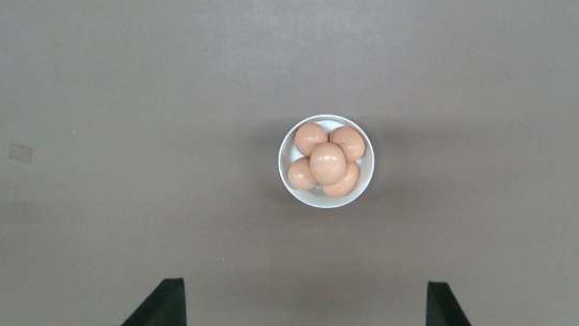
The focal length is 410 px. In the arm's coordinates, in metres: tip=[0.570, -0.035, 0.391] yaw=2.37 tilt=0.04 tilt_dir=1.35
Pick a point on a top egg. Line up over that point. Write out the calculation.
Top egg: pixel (328, 163)
Spot straight below the gripper: (318, 149)
Offset right in the picture ≈ 0.011 m
Offset up in the picture ≈ -0.016 m
Picture right, in the arm's axes = (cos(yaw), sin(yaw)) = (cos(2.37), sin(2.37)) = (-0.717, 0.697)
Picture up, in the arm's axes = (-sin(yaw), cos(yaw)) = (-0.697, -0.717)
Move = offset right · picture right + offset up · picture up = 0.011 · (-0.717, 0.697) + (-0.016) · (-0.697, -0.717) = (0.003, 0.019) m
Goal = tip + move = (0.570, -0.035) + (0.003, 0.019) = (0.573, -0.016) m
Distance to move = √(0.003² + 0.019²) = 0.019 m
Already lined up (within 0.02 m)? 0.019 < 0.02, so yes
